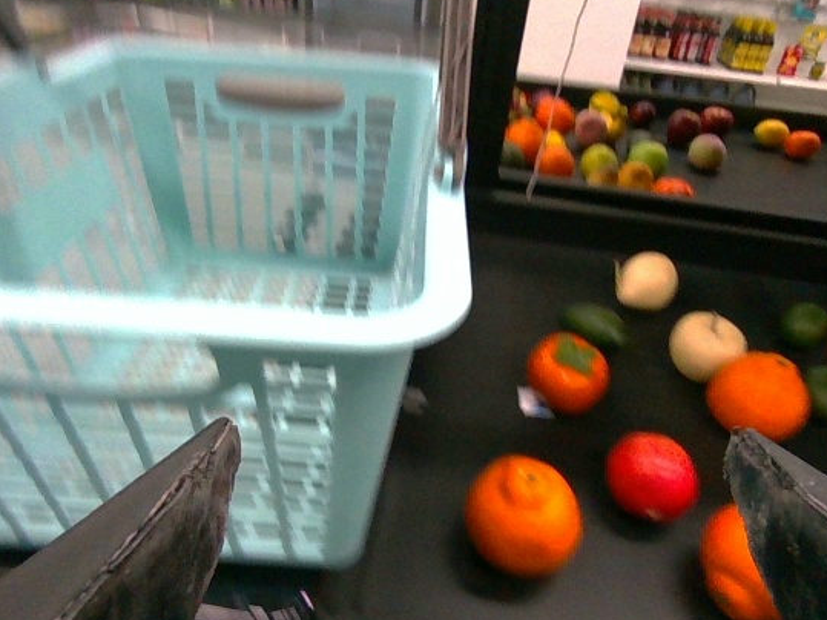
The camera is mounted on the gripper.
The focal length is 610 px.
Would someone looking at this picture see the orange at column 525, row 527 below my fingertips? yes
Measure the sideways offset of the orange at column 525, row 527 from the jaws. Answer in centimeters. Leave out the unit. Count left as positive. -6.7
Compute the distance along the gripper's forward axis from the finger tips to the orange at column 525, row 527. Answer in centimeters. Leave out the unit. 24.9
